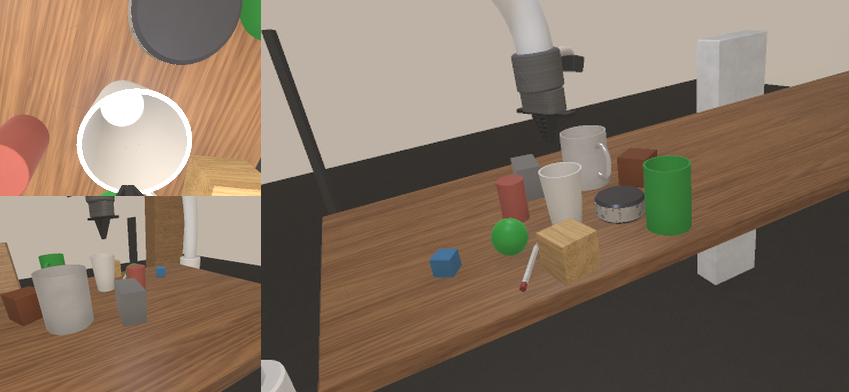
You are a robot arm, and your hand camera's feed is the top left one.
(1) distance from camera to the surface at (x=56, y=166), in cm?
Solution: 25.2cm.
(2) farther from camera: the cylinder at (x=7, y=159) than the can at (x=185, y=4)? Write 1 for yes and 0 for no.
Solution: 0
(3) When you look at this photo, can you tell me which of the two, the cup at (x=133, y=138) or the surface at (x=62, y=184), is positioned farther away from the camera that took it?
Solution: The surface at (x=62, y=184).
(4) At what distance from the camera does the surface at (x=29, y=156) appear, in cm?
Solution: 17.9cm.
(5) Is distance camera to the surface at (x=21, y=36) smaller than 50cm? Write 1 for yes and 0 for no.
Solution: 1
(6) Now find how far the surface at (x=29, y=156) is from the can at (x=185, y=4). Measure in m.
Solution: 0.164m.
